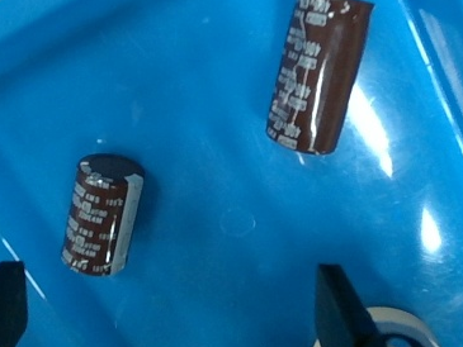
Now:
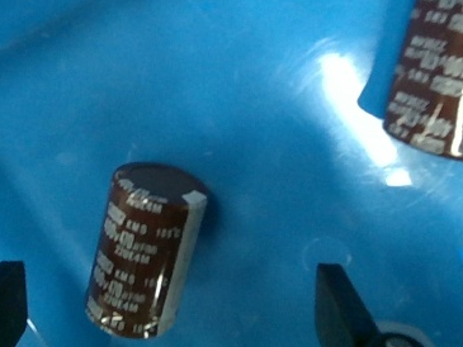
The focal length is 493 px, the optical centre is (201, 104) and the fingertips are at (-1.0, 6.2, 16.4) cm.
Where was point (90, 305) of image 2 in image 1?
[64, 253]
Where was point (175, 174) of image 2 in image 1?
[122, 161]
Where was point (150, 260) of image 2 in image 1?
[103, 221]
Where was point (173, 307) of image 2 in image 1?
[121, 254]
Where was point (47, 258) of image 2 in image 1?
[36, 222]
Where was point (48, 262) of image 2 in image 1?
[37, 225]
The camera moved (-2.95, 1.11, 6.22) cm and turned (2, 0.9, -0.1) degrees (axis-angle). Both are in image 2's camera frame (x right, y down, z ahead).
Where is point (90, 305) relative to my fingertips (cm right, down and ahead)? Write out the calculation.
In image 1: (64, 253)
Lens distortion: small
Without the rotation = (64, 253) rotated by (-2, -0.9, 0.1) degrees = (54, 272)
Shift in x = 54 - 90 = -36 px
Pixels from centre = 54 - 201 = -147 px
Depth = (focal length × move right - pixels from centre × move ahead) / shift = (493 × (-2.95) - (-147) × 6.22) / (-36) = (-1454.35 - (-914.34)) / (-36) = -540.01 / (-36) = 15.0 cm
Right of the camera = (x - centre x) × depth / focal length = (90 - 201) × 15.0 / 493 = -3.4 cm
Down from the camera = (y - centre y) × depth / focal length = (305 - 104) × 15.0 / 493 = 6.1 cm
From the fingertips = (right, down, depth) - fingertips = (-3.4, 6.1, 15.0) - (-1.0, 6.2, 16.4) = (-2.4, -0.1, -1.4) cm
Would the fingertips close on that exact spot? maybe
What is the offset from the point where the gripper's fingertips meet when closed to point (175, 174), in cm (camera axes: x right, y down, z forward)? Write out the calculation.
In image 1: (122, 161)
Lens distortion: small
Without the rotation = (122, 161) rotated by (-2, -0.9, 0.1) degrees = (114, 179)
Shift in x = 114 - 175 = -61 px
Pixels from centre = 114 - 201 = -87 px
Depth = (focal length × move right - pixels from centre × move ahead) / shift = (493 × (-2.95) - (-87) × 6.22) / (-61) = (-1454.35 - (-541.14)) / (-61) = -913.21 / (-61) = 15.0 cm
Right of the camera = (x - centre x) × depth / focal length = (175 - 201) × 15.0 / 493 = -0.8 cm
Down from the camera = (y - centre y) × depth / focal length = (174 - 104) × 15.0 / 493 = 2.1 cm
From the fingertips = (right, down, depth) - fingertips = (-0.8, 2.1, 15.0) - (-1.0, 6.2, 16.4) = (0.2, -4.1, -1.4) cm
Would the fingertips close on that exact spot? no
